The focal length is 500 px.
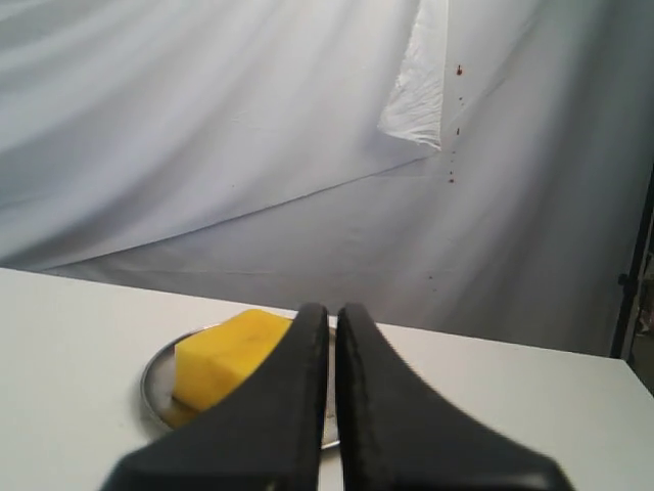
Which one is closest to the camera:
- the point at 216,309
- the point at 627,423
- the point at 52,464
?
the point at 52,464

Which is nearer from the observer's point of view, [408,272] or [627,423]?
[627,423]

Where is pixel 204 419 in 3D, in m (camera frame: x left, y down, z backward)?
(0.016, 0.026, -0.067)

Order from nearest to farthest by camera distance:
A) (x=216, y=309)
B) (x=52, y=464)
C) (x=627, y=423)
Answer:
(x=52, y=464)
(x=627, y=423)
(x=216, y=309)

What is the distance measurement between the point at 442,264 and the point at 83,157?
3.036 feet

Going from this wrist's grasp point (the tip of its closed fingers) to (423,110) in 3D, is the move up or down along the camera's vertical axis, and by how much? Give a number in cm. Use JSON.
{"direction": "up", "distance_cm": 28.6}

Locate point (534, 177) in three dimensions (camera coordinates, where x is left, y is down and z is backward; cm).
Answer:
(-48.9, -11.1, -118.4)

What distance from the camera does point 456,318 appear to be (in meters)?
1.277

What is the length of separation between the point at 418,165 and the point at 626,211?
499 millimetres

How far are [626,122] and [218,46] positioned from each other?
0.942 metres

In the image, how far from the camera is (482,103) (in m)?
1.153

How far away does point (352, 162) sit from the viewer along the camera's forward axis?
120.0 centimetres

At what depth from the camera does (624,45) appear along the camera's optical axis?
1110mm

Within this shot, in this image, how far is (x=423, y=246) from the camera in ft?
4.064

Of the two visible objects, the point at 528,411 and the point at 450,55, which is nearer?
the point at 528,411

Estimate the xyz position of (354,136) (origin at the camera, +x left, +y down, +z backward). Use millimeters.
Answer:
(-67, -208, -1185)

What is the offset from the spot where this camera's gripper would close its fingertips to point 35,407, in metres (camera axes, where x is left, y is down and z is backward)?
(0.277, 0.140, -0.362)

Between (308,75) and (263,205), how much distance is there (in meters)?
0.327

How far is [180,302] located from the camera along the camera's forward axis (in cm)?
74.7

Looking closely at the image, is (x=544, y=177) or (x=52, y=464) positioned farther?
(x=544, y=177)

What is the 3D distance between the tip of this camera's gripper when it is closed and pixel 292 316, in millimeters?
621

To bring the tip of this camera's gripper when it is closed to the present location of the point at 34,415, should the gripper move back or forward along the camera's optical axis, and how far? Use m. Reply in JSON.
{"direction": "forward", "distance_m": 0.351}

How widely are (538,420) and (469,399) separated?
70mm

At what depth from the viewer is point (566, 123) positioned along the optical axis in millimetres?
1154

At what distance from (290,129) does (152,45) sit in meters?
0.368

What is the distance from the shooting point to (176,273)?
4.312 ft

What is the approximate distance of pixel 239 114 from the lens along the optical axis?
1.193 m
